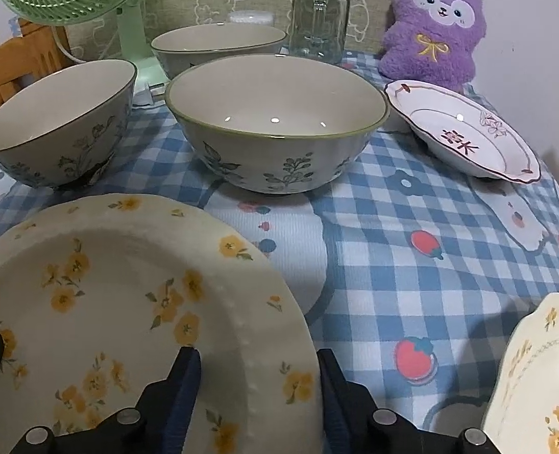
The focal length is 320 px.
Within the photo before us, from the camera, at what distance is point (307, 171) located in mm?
152

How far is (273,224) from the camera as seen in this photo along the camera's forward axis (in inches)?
7.34

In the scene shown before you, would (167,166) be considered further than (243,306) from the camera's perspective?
Yes

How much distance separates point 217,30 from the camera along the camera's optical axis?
29.5cm

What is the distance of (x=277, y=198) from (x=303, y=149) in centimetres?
7.0

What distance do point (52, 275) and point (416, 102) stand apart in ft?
1.187

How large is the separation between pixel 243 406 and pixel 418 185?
0.206 meters

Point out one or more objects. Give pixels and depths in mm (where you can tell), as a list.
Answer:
- green-rimmed leaf bowl [276,121]: 211 mm
- pink-rimmed dish [463,132]: 299 mm
- blue-patterned bowl [57,126]
- purple plush toy [436,23]
- glass jar [318,14]

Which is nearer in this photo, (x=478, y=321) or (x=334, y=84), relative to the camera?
(x=478, y=321)

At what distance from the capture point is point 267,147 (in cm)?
13.5

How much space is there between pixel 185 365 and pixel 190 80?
0.168m

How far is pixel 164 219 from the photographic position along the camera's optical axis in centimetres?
14.3

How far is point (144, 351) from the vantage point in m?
0.122

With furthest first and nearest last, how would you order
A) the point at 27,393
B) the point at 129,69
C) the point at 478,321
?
the point at 129,69, the point at 478,321, the point at 27,393

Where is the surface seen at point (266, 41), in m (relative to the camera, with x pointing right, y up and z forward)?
(-0.009, 0.186, 0.274)

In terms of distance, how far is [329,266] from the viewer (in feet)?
0.557

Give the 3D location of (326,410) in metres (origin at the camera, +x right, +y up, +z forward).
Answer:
(0.016, -0.058, 0.088)

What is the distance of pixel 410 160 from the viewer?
0.252 m
